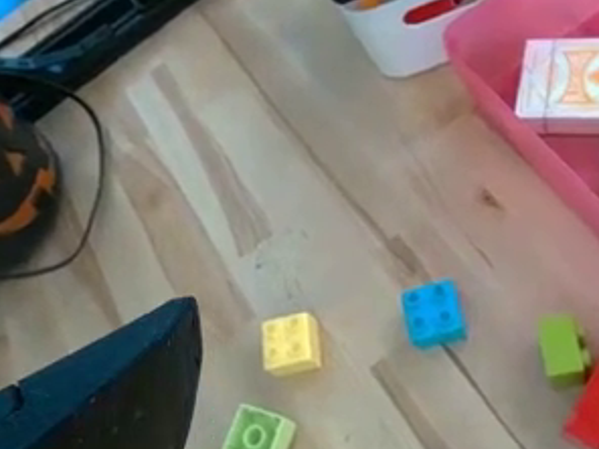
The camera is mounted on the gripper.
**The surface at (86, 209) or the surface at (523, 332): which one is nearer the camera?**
The surface at (523, 332).

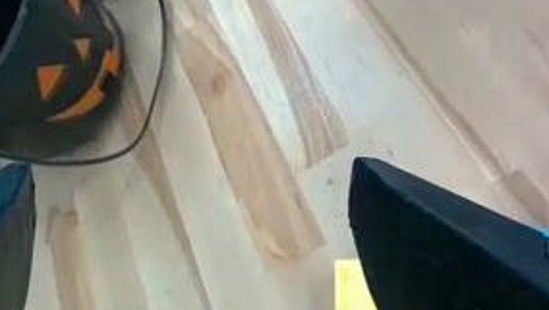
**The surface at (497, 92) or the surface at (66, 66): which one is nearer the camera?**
The surface at (497, 92).

